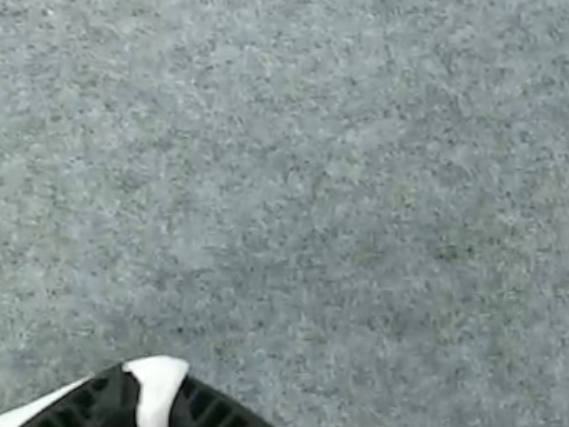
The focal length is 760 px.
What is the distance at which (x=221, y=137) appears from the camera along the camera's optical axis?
0.840ft

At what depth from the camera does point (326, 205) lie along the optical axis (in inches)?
9.93

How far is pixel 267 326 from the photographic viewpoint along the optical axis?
0.765 ft

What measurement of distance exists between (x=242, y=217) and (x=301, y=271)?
26mm

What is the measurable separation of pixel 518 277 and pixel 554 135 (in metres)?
0.054

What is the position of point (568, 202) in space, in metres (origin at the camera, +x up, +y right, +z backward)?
(0.003, 0.092, -0.263)

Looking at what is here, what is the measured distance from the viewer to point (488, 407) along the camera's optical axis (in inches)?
9.11

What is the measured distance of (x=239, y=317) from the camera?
233 millimetres

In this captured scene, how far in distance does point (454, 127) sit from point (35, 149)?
0.141m

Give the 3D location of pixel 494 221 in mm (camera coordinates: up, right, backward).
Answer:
(-3, 67, -257)

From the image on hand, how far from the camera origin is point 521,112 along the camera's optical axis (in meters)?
0.275

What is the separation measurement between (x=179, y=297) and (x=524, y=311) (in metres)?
0.107

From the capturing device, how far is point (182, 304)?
231 millimetres

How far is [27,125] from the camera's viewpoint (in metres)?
0.245

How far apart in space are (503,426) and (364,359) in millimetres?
44

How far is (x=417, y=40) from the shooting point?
11.08 inches

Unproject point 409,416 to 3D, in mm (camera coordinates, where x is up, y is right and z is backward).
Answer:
(-60, 37, -228)

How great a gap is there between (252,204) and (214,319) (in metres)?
0.041
